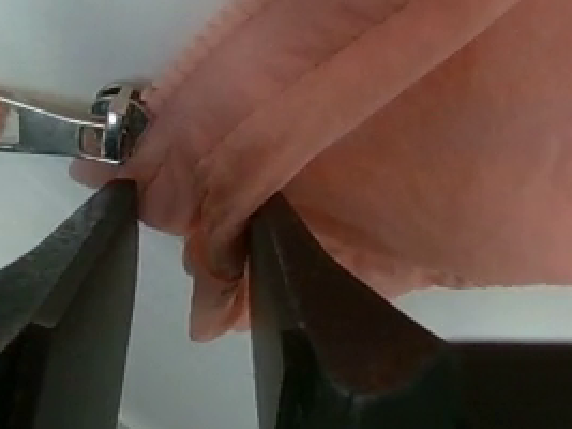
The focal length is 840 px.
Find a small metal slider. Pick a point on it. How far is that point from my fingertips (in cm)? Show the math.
Where the fingertips would meet: at (189, 201), depth ~ 14.9 cm
Small metal slider: at (106, 136), depth ~ 14.1 cm
Forward = object depth - fingertip depth = 14.1 - 14.9 = -0.8 cm
Right of the fingertips ~ -1.4 cm
Down from the fingertips ~ -1.2 cm
Total distance = sqrt(forward**2 + right**2 + down**2) = sqrt((-0.8)**2 + (-1.4)**2 + (-1.2)**2) = 2.0 cm
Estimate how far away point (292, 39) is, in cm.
12.7
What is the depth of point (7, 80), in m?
0.14
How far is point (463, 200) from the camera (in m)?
0.14
